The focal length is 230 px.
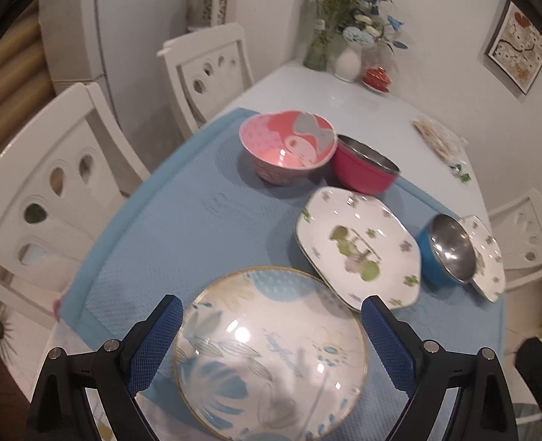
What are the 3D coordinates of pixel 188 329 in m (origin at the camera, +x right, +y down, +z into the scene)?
(-0.081, 0.105, 0.197)

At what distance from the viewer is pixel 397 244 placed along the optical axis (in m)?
0.302

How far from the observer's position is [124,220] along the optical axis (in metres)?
0.267

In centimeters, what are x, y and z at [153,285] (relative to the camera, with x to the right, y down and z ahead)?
(-13.5, 7.3, 23.3)

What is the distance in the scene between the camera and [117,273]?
229mm

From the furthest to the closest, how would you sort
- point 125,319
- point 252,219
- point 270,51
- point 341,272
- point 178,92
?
point 270,51 → point 178,92 → point 252,219 → point 341,272 → point 125,319

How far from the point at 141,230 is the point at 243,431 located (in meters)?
0.264

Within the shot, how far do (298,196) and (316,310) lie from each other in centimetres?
16.7

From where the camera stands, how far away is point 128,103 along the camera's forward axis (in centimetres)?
71.8

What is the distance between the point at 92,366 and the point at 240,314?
0.191 meters

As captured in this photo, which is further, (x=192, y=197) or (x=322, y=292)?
(x=192, y=197)

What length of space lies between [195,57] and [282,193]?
389mm

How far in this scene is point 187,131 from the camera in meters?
0.471

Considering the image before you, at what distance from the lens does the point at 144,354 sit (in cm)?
6.6

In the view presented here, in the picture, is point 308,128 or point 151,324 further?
point 308,128

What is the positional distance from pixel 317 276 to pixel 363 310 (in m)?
0.172

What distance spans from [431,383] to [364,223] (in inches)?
11.72

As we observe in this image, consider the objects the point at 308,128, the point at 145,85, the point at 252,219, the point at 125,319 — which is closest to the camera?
the point at 125,319

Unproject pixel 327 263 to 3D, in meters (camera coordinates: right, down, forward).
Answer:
(0.069, 0.052, 0.272)

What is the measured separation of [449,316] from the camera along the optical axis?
263 millimetres

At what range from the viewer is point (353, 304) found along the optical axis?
8.30 inches

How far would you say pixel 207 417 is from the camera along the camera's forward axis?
0.150m

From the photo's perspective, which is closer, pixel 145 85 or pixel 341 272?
pixel 341 272
